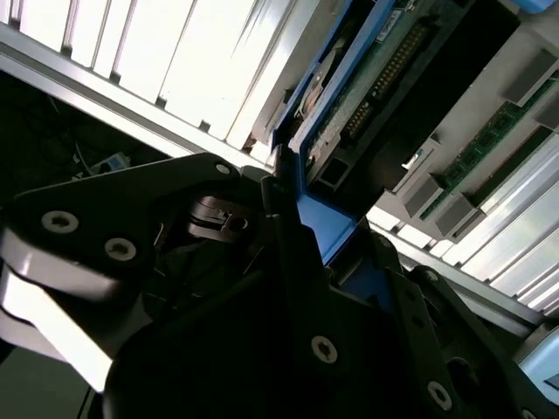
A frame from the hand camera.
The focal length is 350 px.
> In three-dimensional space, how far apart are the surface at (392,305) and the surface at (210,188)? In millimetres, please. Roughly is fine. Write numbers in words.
sixty millimetres
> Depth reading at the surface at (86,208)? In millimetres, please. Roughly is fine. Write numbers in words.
seventy-three millimetres
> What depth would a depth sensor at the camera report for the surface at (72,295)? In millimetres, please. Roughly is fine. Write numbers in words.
sixty-five millimetres
